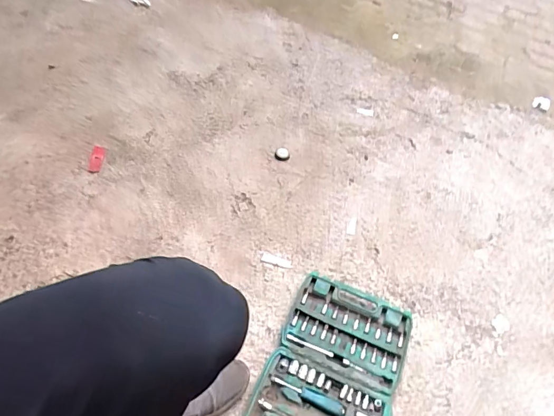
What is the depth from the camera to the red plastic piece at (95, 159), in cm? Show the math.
Edge pixels: (101, 146), (92, 173)
Real size parallel to the image plane ≈ 7.8 cm
Apparent size = sqrt((101 - 92)^2 + (173 - 146)^2) = 28 px
Focal length ≈ 410 px
Distance = focal length * real size / apparent size = 410 * 7.8 / 28 = 114.2 cm
